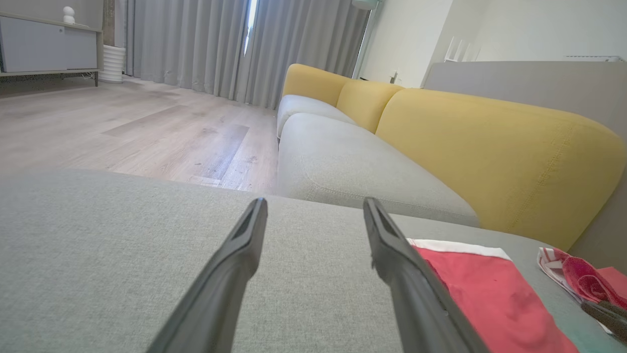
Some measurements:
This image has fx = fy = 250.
Input: Please report the distance between the lens and the yellow backrest @ (494,145).
Output: 30.5 inches
Input: Would the spot at pixel (539,111) be farther from the viewpoint than the spot at pixel (296,322)? Write 1 for yes and 0 for no.
Output: 1
Input: Say which is nearer to the lens: the spot at pixel (319,185) or the spot at pixel (360,230).
Output: The spot at pixel (360,230)
Input: Give me the direct distance from the spot at pixel (296,322) to the yellow backrest @ (494,145).
Output: 33.7 inches
Input: which one closer to camera, the spot at pixel (289,88) or the spot at pixel (50,60)?
Output: The spot at pixel (50,60)
Input: What's the distance from my viewpoint to the spot at pixel (463,101)?
Output: 39.5 inches
Input: Determine the distance from the spot at pixel (539,111) to the spot at pixel (50,60).
Output: 110.0 inches
